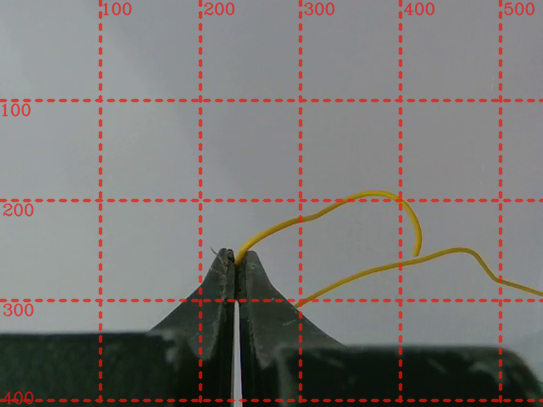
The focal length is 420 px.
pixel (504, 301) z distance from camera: 563 millimeters
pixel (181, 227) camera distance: 528 millimeters
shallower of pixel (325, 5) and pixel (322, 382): pixel (322, 382)
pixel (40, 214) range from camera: 511 millimeters
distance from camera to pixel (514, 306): 564 millimeters
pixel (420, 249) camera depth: 553 millimeters
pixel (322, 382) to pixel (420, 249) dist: 554 millimeters
